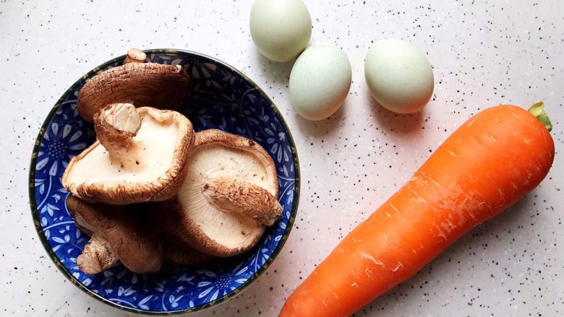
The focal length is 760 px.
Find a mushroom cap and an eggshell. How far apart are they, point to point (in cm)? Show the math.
Mushroom cap: at (136, 183), depth ≈ 43.0 cm
Eggshell: at (319, 81), depth ≈ 50.2 cm
Offset across the image ≈ 12.6 cm
Depth offset = 50.2 − 43.0 = 7.2 cm
Total distance = √(offset across the image² + depth offset²) = √(12.6² + 7.2²) = 14.5 cm
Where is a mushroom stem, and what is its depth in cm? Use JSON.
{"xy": [241, 198], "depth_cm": 47.4}
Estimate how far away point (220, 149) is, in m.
0.493
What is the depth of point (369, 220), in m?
0.525
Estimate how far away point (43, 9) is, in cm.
53.8
